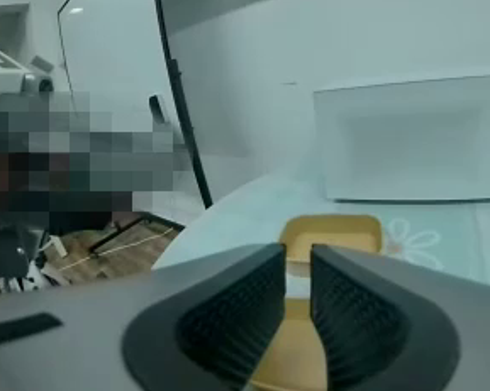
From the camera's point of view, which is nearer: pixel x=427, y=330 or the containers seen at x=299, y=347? Pixel x=427, y=330
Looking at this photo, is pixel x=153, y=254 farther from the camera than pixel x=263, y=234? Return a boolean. True
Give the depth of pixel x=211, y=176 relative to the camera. 1481 mm
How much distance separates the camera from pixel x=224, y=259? 102 mm
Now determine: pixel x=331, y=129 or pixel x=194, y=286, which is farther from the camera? Pixel x=331, y=129
